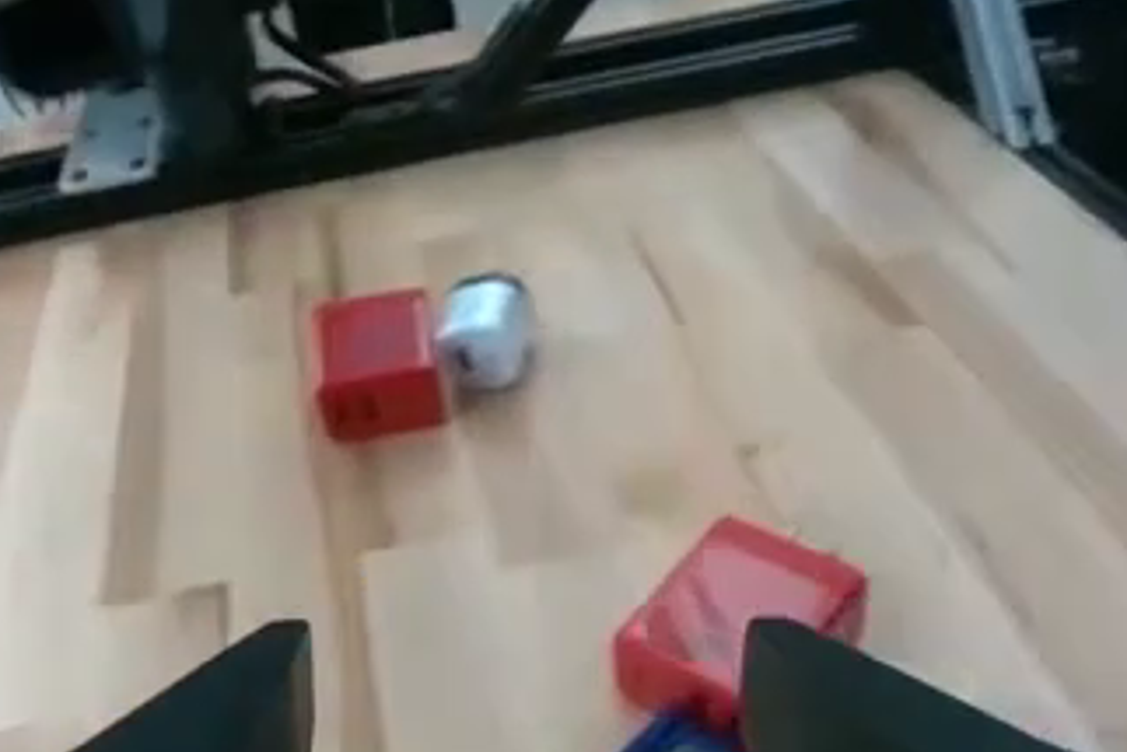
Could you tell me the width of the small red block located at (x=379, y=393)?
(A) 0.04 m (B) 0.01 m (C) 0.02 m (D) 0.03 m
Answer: (A)
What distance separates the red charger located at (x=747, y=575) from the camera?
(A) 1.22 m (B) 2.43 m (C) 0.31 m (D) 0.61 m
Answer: (C)
